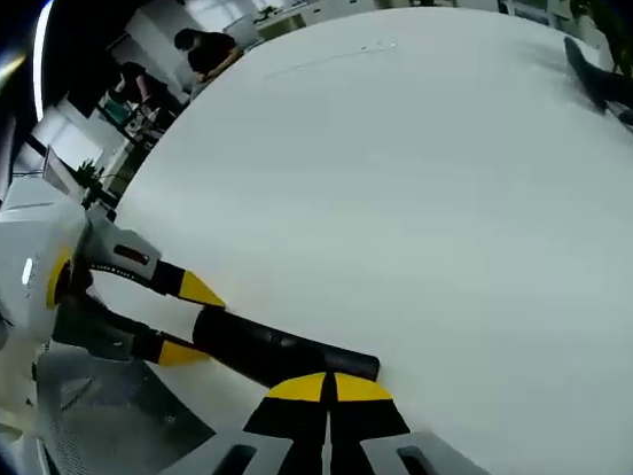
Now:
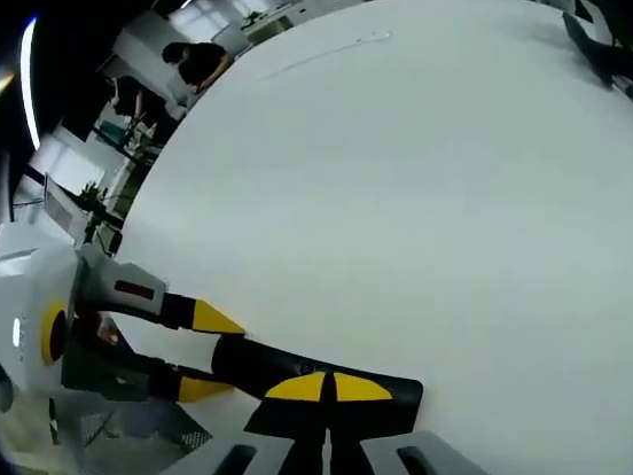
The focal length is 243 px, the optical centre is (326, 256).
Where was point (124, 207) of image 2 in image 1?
[119, 187]
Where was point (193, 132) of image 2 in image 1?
[195, 120]
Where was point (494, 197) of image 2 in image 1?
[461, 198]
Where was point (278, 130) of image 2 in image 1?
[275, 125]
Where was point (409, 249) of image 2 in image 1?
[377, 237]
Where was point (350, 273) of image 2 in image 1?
[322, 254]
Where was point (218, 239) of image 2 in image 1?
[209, 219]
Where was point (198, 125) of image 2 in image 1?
[201, 114]
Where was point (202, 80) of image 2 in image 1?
[209, 70]
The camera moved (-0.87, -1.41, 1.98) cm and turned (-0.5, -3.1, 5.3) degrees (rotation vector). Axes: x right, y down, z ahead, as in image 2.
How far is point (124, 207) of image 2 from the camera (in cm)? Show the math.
Match in image 1: (119, 187)
Lens distortion: too large to triangulate
Depth by eye: about 144.8 cm
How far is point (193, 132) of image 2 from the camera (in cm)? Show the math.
Match in image 1: (195, 120)
Lens distortion: too large to triangulate
Depth by eye: about 48.7 cm
